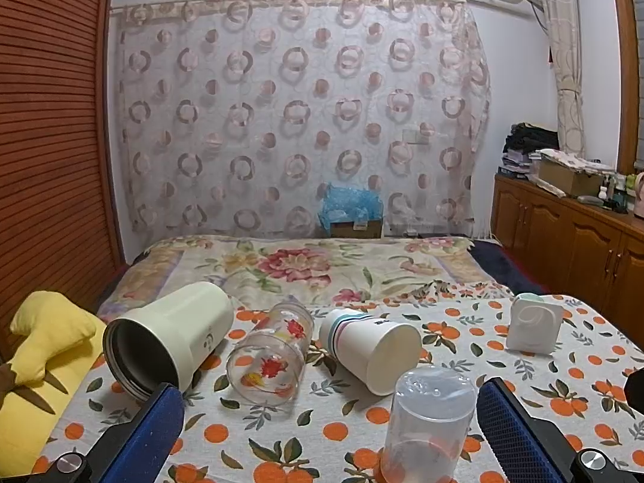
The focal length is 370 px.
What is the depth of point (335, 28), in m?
1.791
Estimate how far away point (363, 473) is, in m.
0.249
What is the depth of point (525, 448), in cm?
7.7
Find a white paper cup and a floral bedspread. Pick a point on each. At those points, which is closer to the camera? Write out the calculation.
White paper cup: at (377, 348), depth: about 30.5 cm
Floral bedspread: at (323, 272), depth: about 128.1 cm
Comparison: 30.5 < 128.1
Closer: white paper cup
